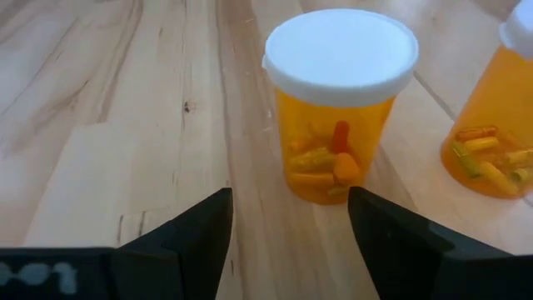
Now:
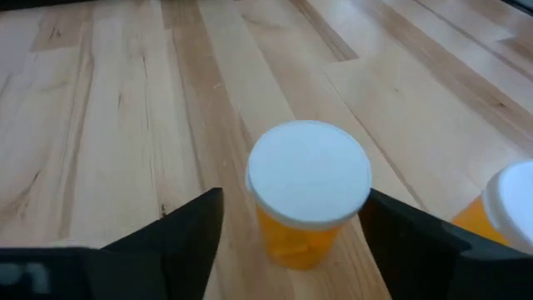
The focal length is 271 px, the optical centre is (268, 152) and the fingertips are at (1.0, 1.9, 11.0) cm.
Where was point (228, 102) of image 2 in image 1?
[257, 30]
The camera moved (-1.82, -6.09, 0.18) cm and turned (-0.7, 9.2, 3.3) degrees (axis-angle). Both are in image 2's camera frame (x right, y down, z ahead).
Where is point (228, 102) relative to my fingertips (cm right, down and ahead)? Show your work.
In image 1: (257, 30)
Lens distortion: small
With the camera's turn undone = (257, 30) rotated by (0.7, -9.2, -3.3) degrees = (205, 25)
Disparity in y = 25 − 102 = -77 px
Pixels from centre = 25 − 152 = -127 px
Depth = (focal length × move down − pixels from centre × move ahead) ÷ disparity = (271 × (-6.09) − (-127) × 0.18) ÷ (-77) = (-1650.39 − (-22.86)) ÷ (-77) = -1627.53 ÷ (-77) = 21.1 cm
Right of the camera = (x − centre x) × depth ÷ focal length = (228 − 268) × 21.1 ÷ 271 = -3.1 cm
Down from the camera = (y − centre y) × depth ÷ focal length = (102 − 152) × 21.1 ÷ 271 = -3.9 cm
From the fingertips = (right, down, depth) − fingertips = (-3.1, -3.9, 21.1) − (1.0, 1.9, 11.0) = (-4.1, -5.8, 10.1) cm
Between the fingers? no
